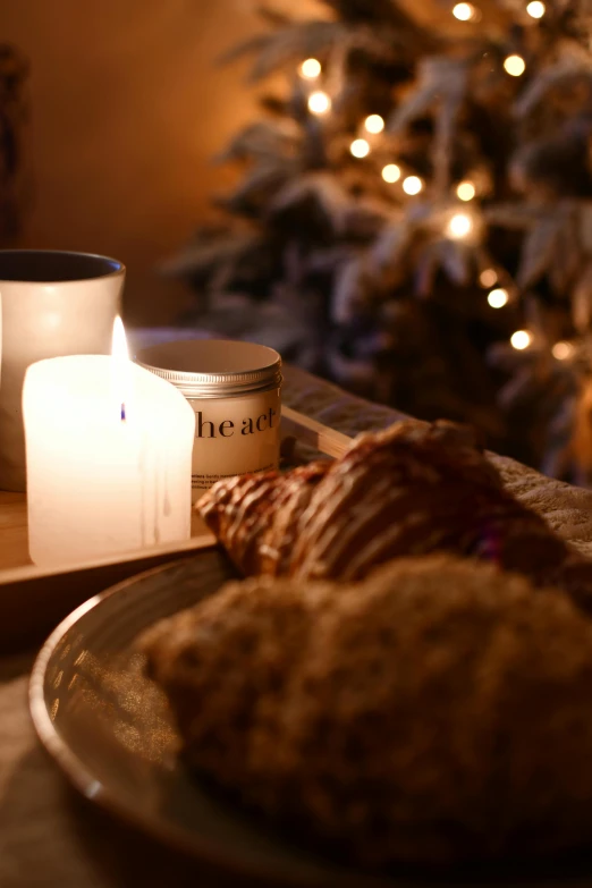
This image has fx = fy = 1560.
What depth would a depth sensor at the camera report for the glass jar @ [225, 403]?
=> Around 71.1 cm.
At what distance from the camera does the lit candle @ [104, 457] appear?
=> The depth is 65.9 cm.
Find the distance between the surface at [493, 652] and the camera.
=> Close to 47.5 cm.
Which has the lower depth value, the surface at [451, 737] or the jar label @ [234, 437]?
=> That's the surface at [451, 737].
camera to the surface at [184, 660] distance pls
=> 49.8 cm or so.
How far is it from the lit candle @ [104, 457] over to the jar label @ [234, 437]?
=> Estimated: 7.9 cm.
